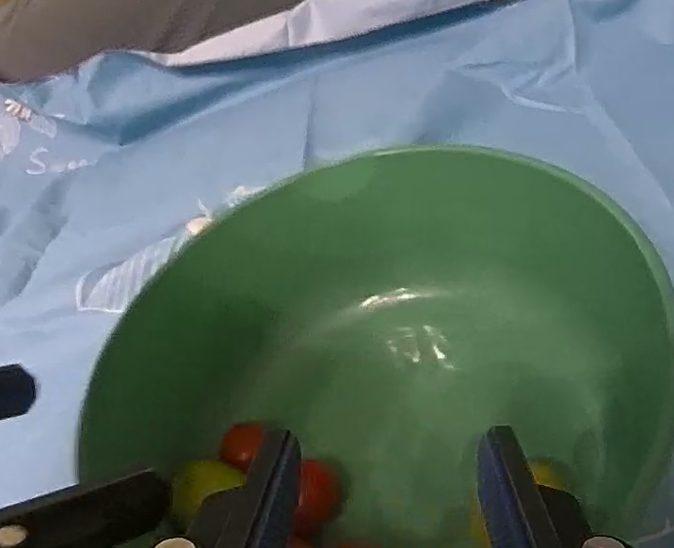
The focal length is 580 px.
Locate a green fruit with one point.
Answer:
(200, 481)

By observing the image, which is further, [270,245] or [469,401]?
[270,245]

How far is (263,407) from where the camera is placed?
256 mm

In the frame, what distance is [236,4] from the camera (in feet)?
1.763

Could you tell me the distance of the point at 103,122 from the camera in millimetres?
555

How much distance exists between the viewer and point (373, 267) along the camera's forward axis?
26.7 centimetres

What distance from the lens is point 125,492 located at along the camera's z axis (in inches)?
4.97

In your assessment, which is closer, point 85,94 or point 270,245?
point 270,245

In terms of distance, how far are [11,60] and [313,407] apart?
0.551 m

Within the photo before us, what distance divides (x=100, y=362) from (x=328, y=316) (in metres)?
0.109

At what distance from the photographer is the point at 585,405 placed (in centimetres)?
19.9

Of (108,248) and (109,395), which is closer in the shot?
(109,395)

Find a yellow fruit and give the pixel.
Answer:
(546, 474)

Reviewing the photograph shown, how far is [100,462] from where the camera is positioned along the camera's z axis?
18.9 cm

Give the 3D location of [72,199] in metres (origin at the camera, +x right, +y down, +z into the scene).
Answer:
(-0.256, -0.073, 0.518)

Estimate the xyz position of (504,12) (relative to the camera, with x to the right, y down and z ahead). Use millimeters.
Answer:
(147, -240, 475)

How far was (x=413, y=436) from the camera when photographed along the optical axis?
0.229 metres

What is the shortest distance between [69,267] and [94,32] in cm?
29.2

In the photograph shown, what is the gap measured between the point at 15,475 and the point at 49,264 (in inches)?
7.27
